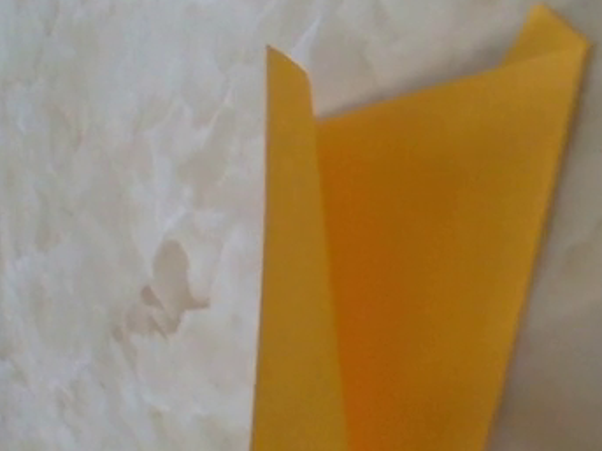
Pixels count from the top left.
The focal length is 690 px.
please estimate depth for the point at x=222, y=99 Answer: about 18.9 cm
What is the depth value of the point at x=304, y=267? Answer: about 11.4 cm
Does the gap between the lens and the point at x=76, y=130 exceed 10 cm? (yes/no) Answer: yes
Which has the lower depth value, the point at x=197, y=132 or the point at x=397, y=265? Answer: the point at x=397, y=265
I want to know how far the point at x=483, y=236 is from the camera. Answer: about 12.4 cm
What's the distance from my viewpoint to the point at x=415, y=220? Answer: about 13.5 cm
